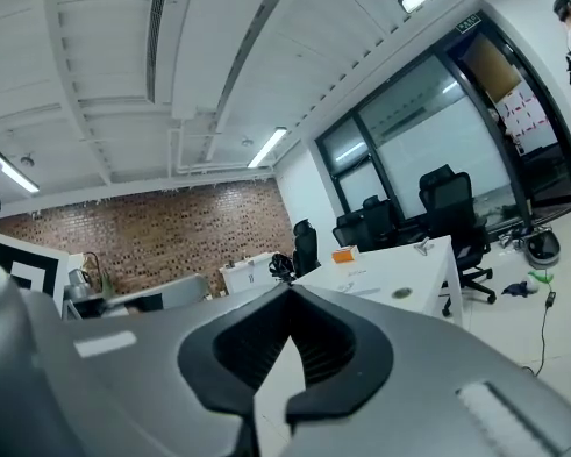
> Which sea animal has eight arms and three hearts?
An octopus
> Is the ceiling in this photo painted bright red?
No, the ceiling is white.
> Which is more close to camera, the spot at pixel 308,37 or the spot at pixel 404,179?
The closer one is the spot at pixel 308,37.
> Compare the depth of the table located at 409,272 and the spot at pixel 400,170. Which is farther?
Probably the spot at pixel 400,170.
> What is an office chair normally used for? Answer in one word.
Sitting
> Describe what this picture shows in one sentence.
A tilted wide-angle view from behind a gripper shows an office with a white table, black chairs, a brick wall and glass partitions.
